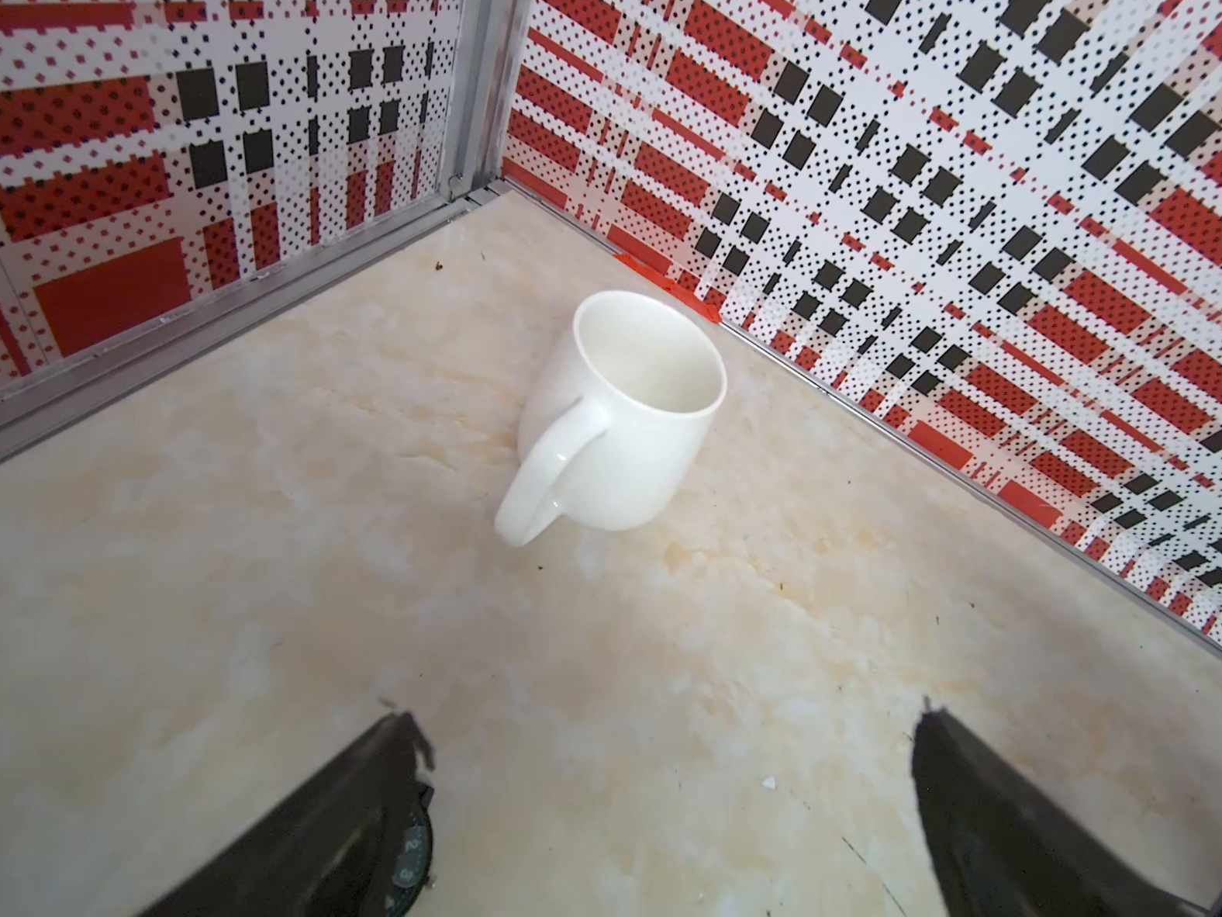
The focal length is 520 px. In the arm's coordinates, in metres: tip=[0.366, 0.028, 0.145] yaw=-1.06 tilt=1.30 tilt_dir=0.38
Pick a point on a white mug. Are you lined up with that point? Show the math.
White mug: at (631, 365)
Going straight down, the gripper lands at: (497, 872)
Offset right in the image ≈ 0.016 m
Offset up in the image ≈ 0.204 m
Image right, in the arm's axes = (cos(yaw), sin(yaw)) = (cos(-1.06), sin(-1.06)) = (0.489, -0.872)
Image up, in the arm's axes = (-sin(yaw), cos(yaw)) = (0.872, 0.489)
Move = offset right · image right + offset up · image up = 0.016 · (0.489, -0.872) + 0.204 · (0.872, 0.489) = (0.186, 0.086) m
Goal = tip + move = (0.366, 0.028) + (0.186, 0.086) = (0.552, 0.114) m
Distance to move = √(0.186² + 0.086²) = 0.205 m
Lined up (within 0.02 m)? 0.205 ≥ 0.02, so no
